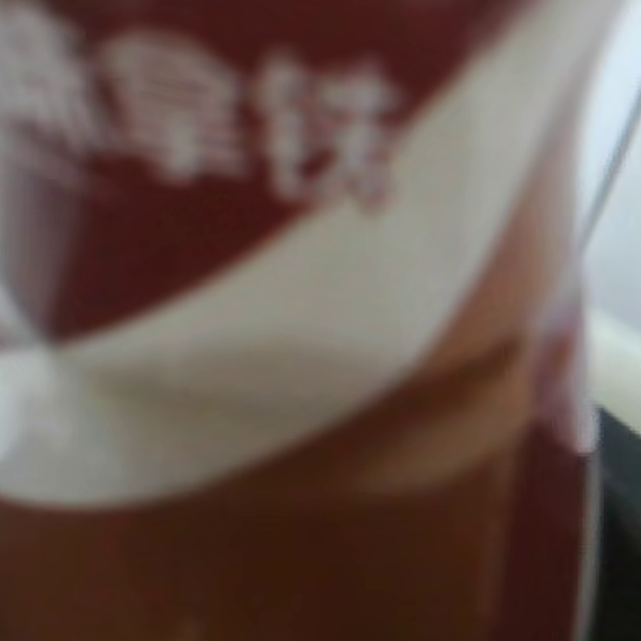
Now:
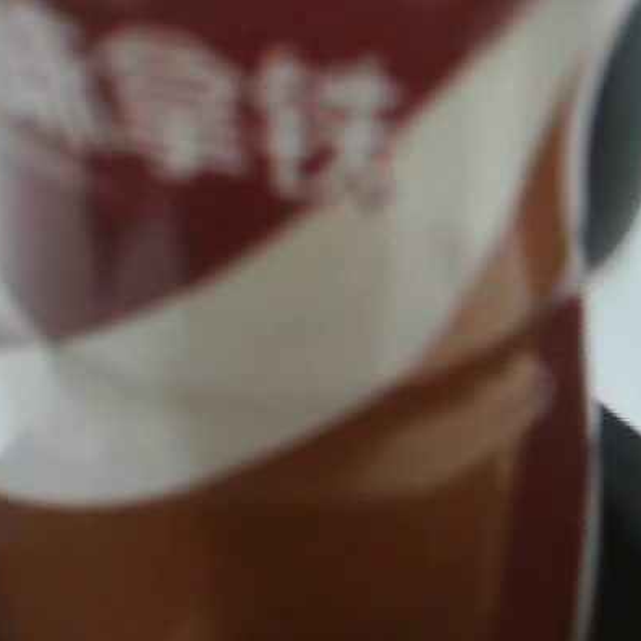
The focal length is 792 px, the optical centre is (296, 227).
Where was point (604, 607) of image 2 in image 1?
on the gripper
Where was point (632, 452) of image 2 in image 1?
on the gripper
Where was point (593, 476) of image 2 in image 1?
on the gripper
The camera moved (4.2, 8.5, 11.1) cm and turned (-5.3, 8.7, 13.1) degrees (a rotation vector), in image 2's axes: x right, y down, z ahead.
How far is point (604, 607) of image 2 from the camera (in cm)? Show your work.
Same point in image 1: it moves with the camera, so can't triangulate
Estimated depth ≈ 7.2 cm
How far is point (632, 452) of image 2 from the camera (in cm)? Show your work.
Same point in image 1: it moves with the camera, so can't triangulate
Estimated depth ≈ 8.4 cm
